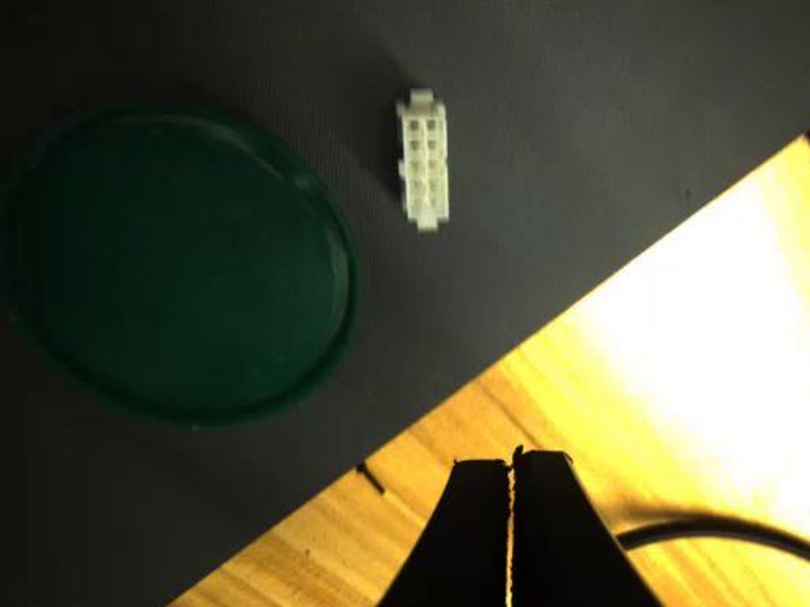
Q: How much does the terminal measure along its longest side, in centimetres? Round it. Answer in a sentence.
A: I'd put the terminal at 3 cm.
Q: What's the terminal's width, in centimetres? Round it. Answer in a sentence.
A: That'd be about 1 cm.
